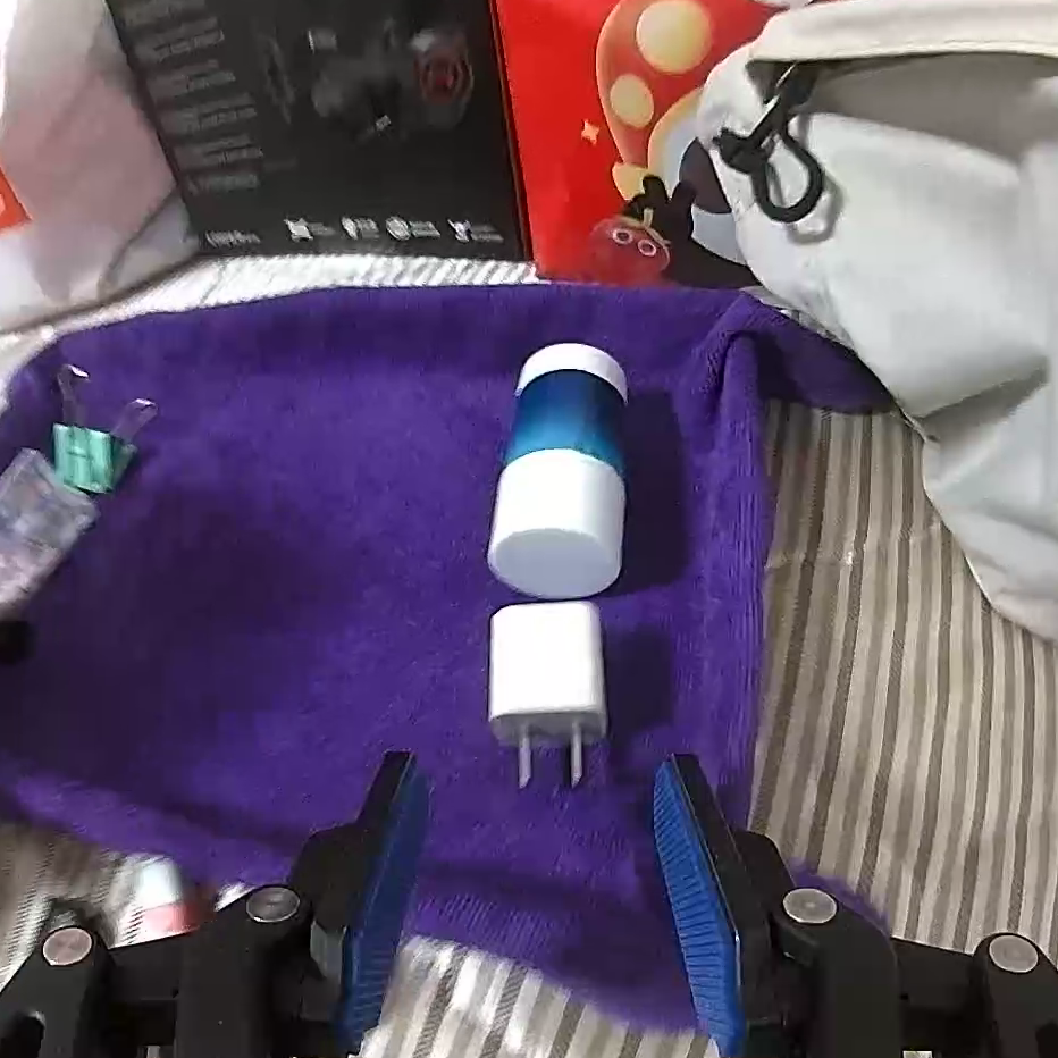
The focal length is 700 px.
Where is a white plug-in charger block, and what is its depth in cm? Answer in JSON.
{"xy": [545, 674], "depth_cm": 16.4}
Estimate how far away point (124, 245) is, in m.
0.325
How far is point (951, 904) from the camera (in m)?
0.148
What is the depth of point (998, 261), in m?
0.129
